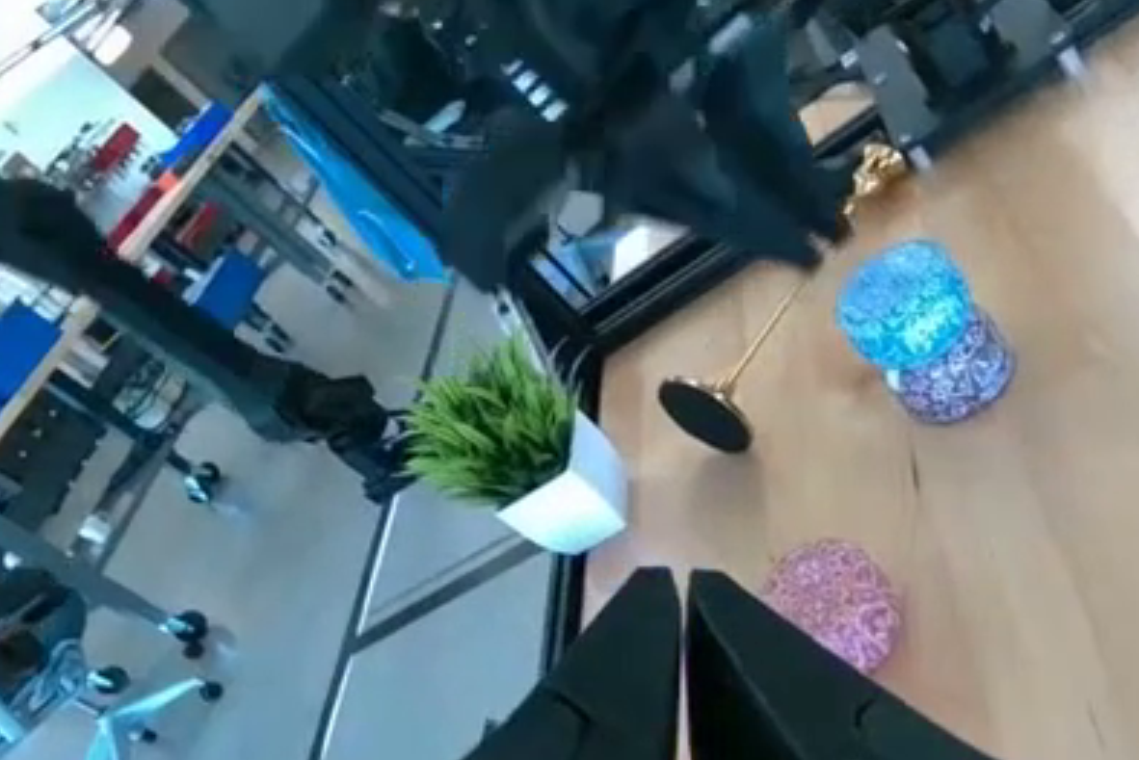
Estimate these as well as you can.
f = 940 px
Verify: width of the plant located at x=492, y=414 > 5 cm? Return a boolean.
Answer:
True
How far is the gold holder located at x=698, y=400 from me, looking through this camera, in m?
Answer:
0.567
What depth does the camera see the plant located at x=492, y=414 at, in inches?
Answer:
22.6
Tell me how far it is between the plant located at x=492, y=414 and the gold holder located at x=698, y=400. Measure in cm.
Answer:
12.5
